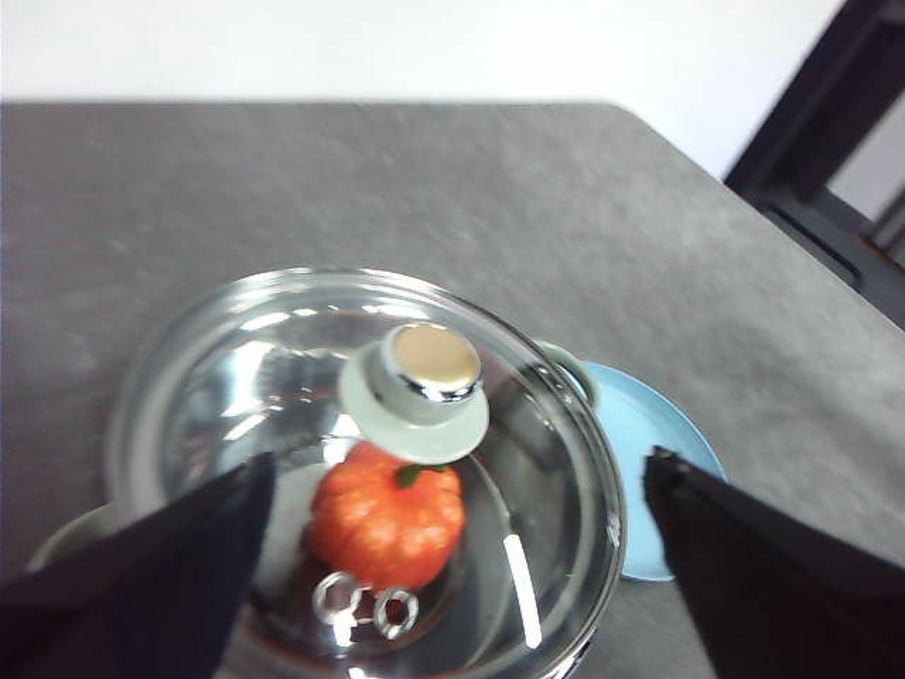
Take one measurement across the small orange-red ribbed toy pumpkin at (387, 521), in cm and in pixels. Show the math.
Physical size ~ 7.8 cm
Edges: (315, 500), (457, 543)
Size in pixels = sqrt((457 - 315)**2 + (543 - 500)**2) = 148 px
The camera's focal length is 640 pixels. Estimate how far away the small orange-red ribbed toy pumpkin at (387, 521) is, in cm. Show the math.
Depth = focal length * physical size / size in pixels = 640 * 7.8 / 148 = 33.7 cm
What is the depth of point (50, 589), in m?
0.08
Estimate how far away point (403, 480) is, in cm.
33.7
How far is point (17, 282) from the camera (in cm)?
47.3
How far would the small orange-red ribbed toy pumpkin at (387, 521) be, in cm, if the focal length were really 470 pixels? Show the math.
Depth = focal length * physical size / size in pixels = 470 * 7.8 / 148 = 24.8 cm
